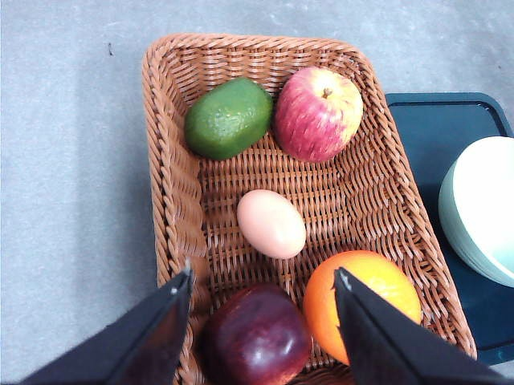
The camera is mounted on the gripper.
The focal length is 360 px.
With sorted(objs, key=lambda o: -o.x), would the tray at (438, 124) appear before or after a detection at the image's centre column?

before

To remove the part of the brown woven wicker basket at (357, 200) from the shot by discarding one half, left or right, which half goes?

right

